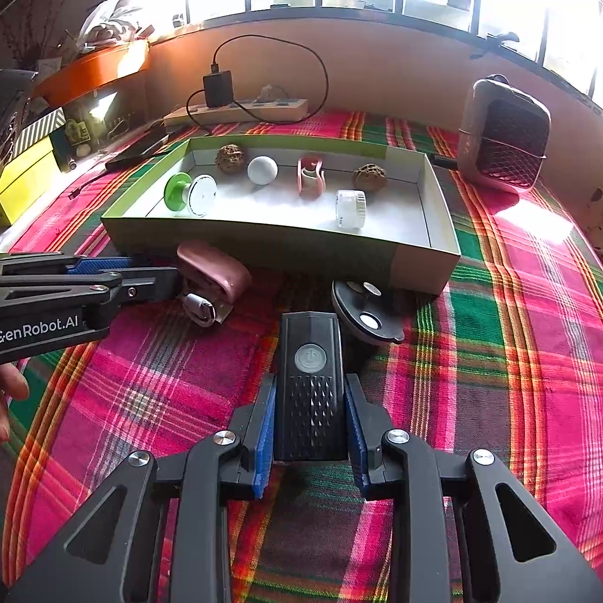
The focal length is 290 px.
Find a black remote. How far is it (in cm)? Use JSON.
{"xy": [310, 402], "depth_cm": 10.2}
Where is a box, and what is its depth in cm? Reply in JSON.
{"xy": [405, 246], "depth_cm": 14.1}
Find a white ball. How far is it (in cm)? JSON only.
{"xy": [261, 170], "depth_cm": 22.5}
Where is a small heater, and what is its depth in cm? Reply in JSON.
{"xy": [506, 126], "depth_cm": 20.0}
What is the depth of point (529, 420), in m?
0.115
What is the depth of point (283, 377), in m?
0.109
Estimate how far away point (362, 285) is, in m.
0.149
